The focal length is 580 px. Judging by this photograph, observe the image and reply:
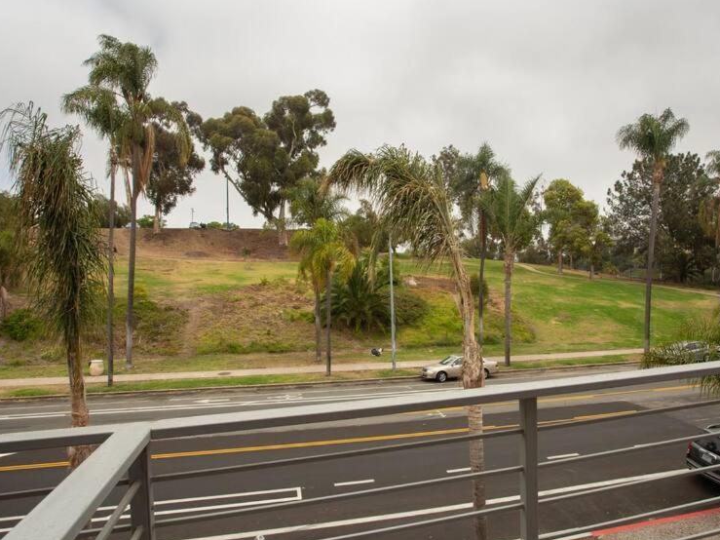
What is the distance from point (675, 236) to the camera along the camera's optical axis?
62640 mm

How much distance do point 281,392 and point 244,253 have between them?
34768mm

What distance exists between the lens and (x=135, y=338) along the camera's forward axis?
3086cm

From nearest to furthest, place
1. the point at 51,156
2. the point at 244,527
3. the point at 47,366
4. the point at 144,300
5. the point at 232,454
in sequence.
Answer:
the point at 51,156 < the point at 244,527 < the point at 232,454 < the point at 47,366 < the point at 144,300

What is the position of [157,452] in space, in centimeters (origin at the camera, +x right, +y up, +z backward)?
(-445, -403, -1304)

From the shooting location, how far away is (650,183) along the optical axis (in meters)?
69.5

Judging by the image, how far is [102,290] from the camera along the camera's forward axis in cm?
888

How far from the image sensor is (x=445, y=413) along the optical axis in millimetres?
17329

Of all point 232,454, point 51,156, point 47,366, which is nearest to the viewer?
point 51,156

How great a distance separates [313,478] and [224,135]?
52.0m

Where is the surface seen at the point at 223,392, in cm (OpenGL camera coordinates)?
(-517, -468, -2246)

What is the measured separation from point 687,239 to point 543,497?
68.5 metres

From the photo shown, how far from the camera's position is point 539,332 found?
116ft

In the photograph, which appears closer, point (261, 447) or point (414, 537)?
point (414, 537)

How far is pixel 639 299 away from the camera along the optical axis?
4642 centimetres

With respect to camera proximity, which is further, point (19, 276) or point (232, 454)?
point (232, 454)

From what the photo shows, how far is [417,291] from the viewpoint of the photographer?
37526 mm

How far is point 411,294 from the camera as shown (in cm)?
3584

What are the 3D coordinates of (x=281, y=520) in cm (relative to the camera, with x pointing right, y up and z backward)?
(-130, -415, -965)

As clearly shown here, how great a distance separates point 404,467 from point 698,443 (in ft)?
19.4

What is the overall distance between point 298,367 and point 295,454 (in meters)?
13.7

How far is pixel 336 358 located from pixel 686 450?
18.6 m

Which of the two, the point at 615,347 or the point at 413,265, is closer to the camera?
the point at 413,265
